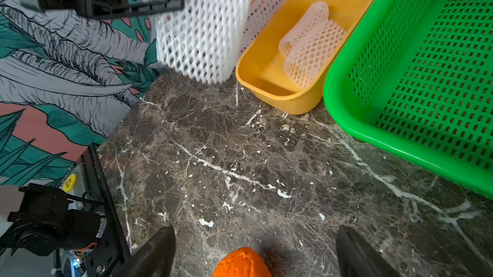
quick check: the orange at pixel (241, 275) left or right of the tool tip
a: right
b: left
b
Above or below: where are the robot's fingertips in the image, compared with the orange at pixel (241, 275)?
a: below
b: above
b
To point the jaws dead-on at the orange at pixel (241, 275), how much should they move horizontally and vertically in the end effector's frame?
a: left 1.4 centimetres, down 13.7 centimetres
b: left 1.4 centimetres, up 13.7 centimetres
a
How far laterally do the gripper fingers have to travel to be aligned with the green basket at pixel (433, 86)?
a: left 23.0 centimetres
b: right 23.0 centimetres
b
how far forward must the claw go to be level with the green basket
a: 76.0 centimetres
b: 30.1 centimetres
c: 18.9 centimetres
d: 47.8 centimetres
c
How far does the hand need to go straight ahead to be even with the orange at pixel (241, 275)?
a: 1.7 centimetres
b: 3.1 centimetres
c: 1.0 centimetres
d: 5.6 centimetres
d
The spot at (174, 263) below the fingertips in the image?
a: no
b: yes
b
